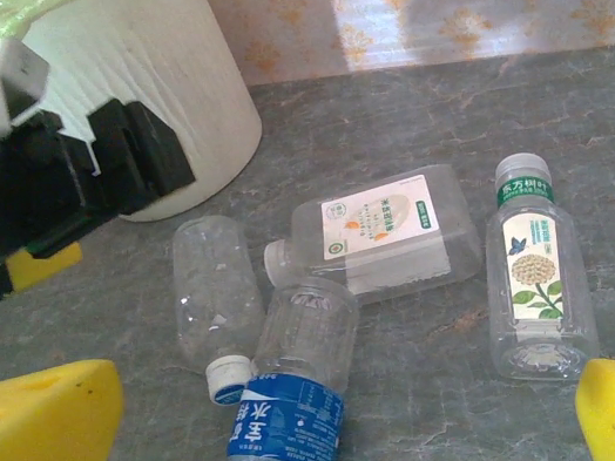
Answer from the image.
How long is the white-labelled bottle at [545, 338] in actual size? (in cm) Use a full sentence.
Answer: At its longest, the white-labelled bottle at [545, 338] measures roughly 16.1 cm.
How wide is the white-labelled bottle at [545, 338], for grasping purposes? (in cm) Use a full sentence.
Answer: The span of the white-labelled bottle at [545, 338] from edge to edge is 5.6 cm.
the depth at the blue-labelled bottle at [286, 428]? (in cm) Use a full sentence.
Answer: The blue-labelled bottle at [286, 428] sits 25.3 cm from the camera.
